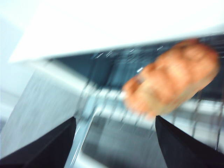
the bread at 171,82 from gripper fingertips:
7.0 centimeters
